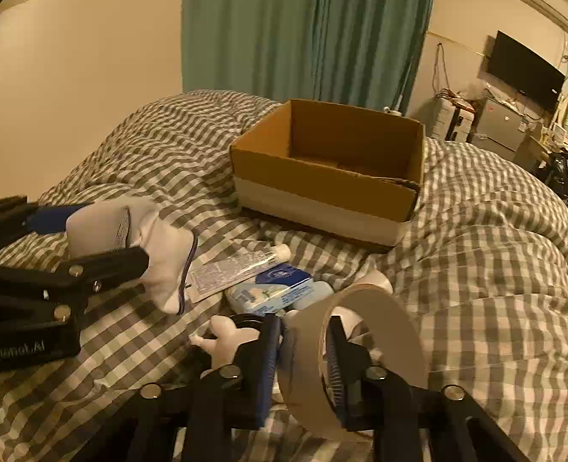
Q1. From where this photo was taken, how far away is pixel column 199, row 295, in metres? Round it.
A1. 0.22 m

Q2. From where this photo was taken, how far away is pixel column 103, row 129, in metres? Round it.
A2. 0.56 m

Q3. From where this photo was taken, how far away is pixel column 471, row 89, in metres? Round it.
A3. 1.52 m

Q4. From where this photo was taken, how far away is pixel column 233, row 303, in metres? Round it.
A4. 0.23 m

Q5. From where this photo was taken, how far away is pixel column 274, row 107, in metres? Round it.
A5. 0.65 m

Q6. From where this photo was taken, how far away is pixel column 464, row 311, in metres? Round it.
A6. 0.14 m

